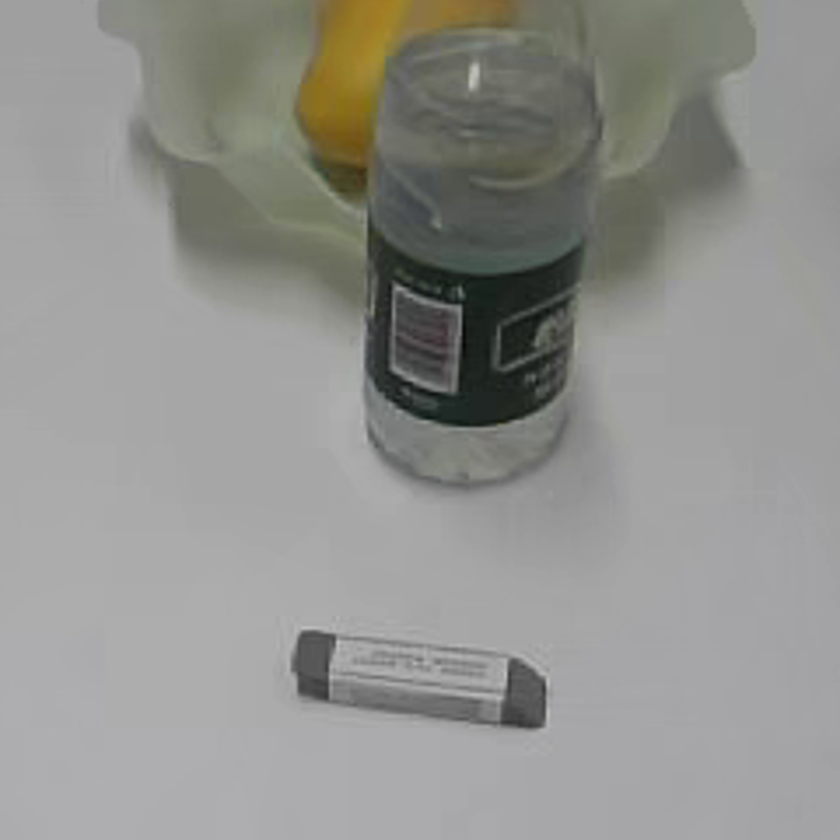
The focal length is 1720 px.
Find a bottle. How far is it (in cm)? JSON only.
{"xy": [488, 113], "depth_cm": 41.0}
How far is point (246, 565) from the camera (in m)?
0.471
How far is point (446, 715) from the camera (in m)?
0.439
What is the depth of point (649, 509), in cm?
48.4
